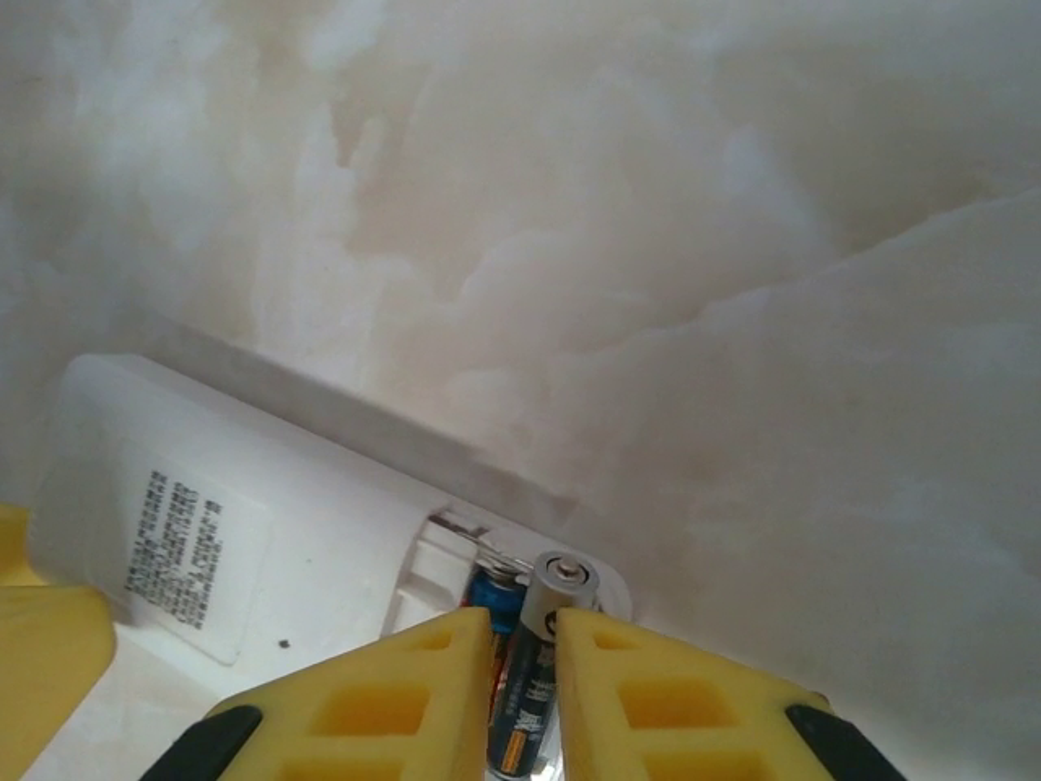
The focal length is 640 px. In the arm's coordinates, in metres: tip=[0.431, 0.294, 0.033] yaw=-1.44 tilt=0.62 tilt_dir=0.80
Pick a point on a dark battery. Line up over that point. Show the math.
Dark battery: at (534, 685)
Spot straight below the gripper: (529, 635)
Offset right in the picture ≈ 0.000 m
Offset up in the picture ≈ -0.008 m
Picture right, in the arm's axes = (cos(yaw), sin(yaw)) = (cos(-1.44), sin(-1.44)) = (0.130, -0.991)
Picture up, in the arm's axes = (-sin(yaw), cos(yaw)) = (0.991, 0.130)
Move = offset right · picture right + offset up · picture up = 0.000 · (0.130, -0.991) + (-0.008) · (0.991, 0.130) = (-0.008, -0.001) m
New position = tip + move = (0.431, 0.294) + (-0.008, -0.001) = (0.423, 0.293) m
Distance to move = √((-0.008)² + (-0.001)²) = 0.008 m
Lined up before moving (within 0.02 m)? 0.008 < 0.02, so yes
